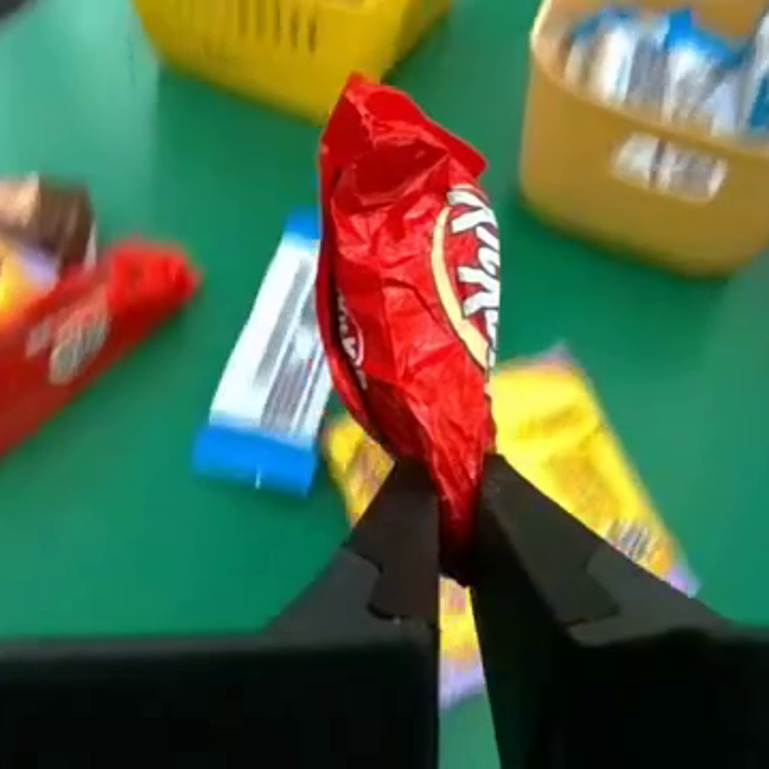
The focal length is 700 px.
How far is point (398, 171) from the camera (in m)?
0.110
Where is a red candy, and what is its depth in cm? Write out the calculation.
Position in the image: (411, 231)
Endpoints: (322, 322), (497, 327)
Apparent span = √((497 - 322)² + (327 - 322)²) = 175 px
Actual span ≈ 2.9 cm
Distance = focal length · actual span / apparent span = 700 · 2.9 / 175 = 11.6 cm
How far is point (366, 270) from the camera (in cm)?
10.5
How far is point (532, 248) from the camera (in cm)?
24.3
